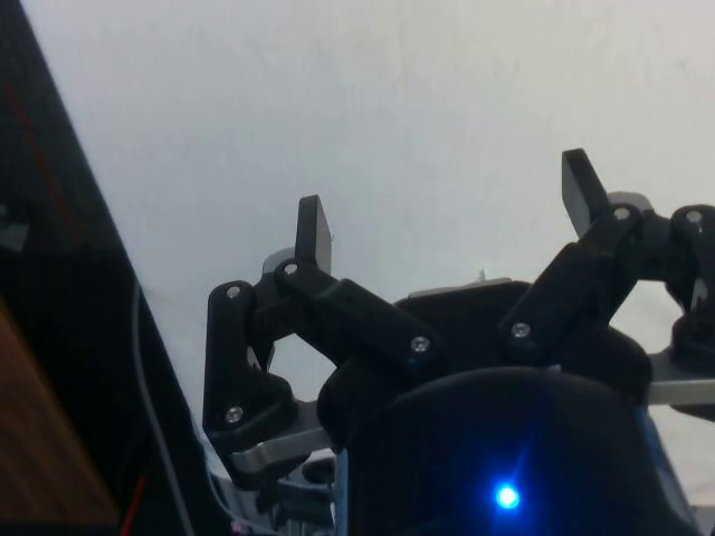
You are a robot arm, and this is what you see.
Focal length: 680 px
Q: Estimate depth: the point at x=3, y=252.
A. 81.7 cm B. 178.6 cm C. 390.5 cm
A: B.
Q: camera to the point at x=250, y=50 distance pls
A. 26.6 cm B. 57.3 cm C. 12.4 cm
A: B.
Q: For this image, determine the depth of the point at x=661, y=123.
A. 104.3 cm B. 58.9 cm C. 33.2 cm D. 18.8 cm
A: B.
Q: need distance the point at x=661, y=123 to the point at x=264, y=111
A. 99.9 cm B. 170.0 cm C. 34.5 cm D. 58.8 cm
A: C.
